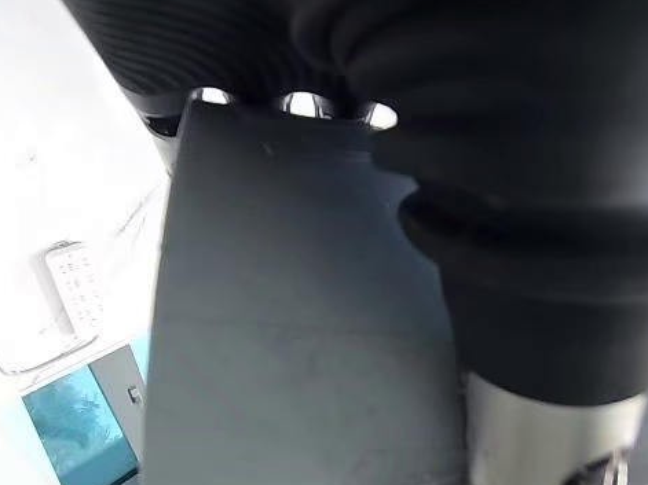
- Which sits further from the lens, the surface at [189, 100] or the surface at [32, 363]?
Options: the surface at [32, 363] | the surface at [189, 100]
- the surface at [32, 363]
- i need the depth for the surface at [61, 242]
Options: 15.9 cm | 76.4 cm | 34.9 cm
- 76.4 cm
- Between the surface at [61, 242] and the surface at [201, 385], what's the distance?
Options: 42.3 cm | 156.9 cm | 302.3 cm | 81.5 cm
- 81.5 cm
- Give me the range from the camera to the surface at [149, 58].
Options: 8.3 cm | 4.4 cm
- 8.3 cm
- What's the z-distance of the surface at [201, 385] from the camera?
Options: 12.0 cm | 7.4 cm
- 7.4 cm
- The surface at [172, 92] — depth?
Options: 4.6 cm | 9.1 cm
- 9.1 cm
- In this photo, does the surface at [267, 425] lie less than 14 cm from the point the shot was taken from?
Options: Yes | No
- Yes
